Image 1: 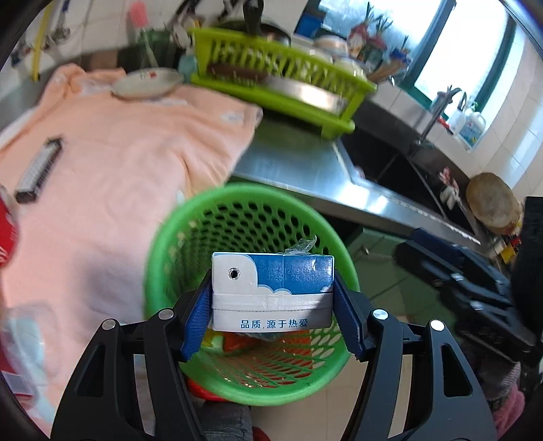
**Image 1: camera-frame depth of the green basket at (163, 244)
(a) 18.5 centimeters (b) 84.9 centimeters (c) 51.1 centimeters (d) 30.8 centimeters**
a

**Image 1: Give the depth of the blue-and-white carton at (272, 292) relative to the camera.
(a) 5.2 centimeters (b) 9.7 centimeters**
b

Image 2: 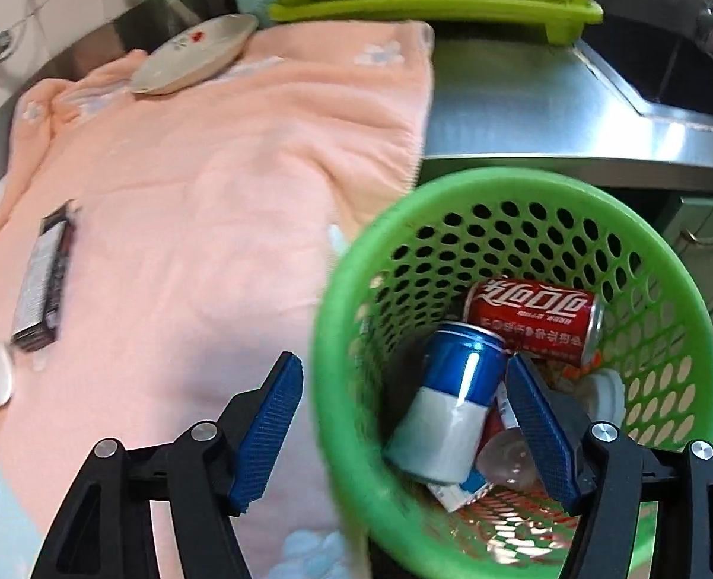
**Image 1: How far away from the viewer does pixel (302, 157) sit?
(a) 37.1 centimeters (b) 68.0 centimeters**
a

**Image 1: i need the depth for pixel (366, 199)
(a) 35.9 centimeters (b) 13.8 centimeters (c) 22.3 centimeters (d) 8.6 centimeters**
a

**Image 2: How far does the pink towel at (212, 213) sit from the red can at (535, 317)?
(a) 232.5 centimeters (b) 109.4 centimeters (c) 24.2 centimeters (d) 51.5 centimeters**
c

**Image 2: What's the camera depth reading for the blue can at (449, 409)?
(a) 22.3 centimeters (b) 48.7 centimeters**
a

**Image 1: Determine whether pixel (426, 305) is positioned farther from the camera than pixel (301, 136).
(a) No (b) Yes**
b

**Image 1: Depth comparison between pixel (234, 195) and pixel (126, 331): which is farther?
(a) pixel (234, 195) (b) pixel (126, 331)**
a

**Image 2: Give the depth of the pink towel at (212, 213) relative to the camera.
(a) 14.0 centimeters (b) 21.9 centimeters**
b

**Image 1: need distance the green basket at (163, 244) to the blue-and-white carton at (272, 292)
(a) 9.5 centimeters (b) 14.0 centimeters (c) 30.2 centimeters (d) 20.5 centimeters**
b

